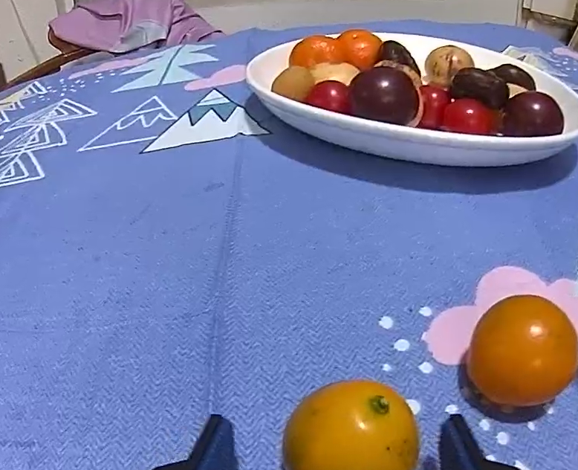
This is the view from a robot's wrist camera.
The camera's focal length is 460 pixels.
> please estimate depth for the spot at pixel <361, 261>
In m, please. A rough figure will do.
Close to 0.20m.
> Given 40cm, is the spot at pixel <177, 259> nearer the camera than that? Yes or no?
yes
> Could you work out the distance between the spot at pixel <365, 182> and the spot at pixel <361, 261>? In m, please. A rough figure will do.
About 0.07m.
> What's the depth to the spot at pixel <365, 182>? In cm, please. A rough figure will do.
25cm, roughly.
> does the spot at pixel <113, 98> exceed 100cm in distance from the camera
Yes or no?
no
